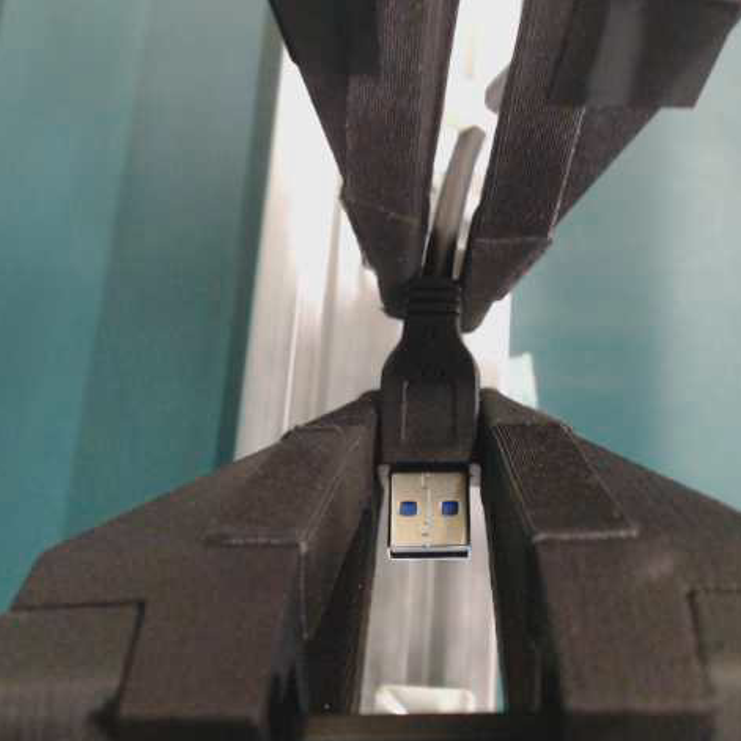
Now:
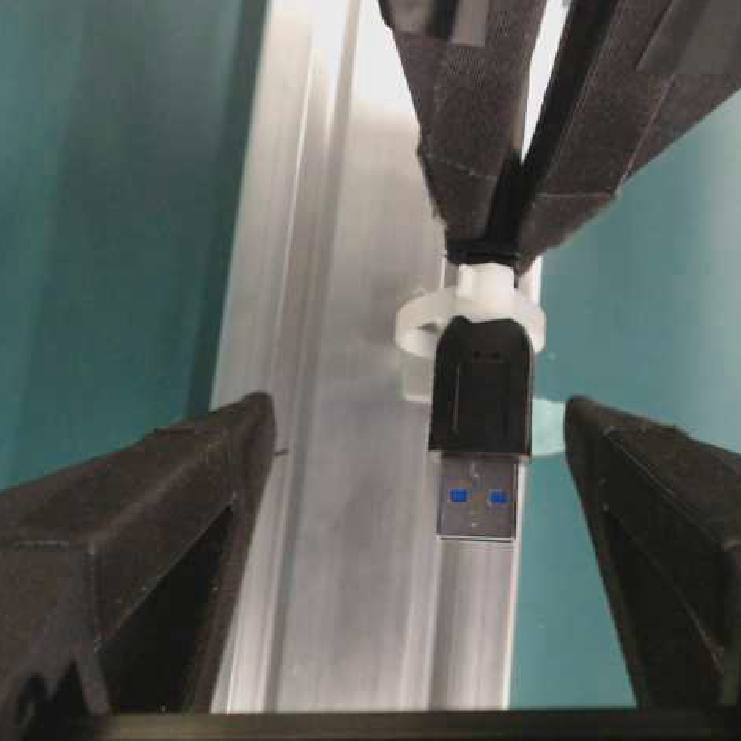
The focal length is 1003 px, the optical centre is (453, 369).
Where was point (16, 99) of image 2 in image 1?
[3, 483]
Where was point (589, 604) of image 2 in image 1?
out of view
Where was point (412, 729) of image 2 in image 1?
on the gripper
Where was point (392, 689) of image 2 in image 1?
out of view
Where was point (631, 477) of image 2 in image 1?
on the gripper
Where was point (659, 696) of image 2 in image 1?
on the gripper
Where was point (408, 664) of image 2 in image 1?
out of view
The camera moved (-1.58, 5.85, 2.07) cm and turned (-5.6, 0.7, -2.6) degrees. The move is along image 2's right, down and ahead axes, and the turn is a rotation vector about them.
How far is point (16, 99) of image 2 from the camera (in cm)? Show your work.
In image 1: (3, 483)
Lens distortion: small
Without the rotation = (3, 483) rotated by (5.6, -0.7, 2.6) degrees = (-12, 364)
Parallax in y = 364 - 99 = 265 px
Pixels from centre = 364 - 369 = -5 px
Depth = (focal length * move down - pixels from centre * move ahead) / parallax = (1003 * 5.85 - (-5) * 2.07) / 265 = (5867.55 - (-10.35)) / 265 = 5877.9 / 265 = 22.2 cm
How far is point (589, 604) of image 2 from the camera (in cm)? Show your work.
In image 1: out of view, so can't triangulate
Depth by eye ≈ 20.7 cm
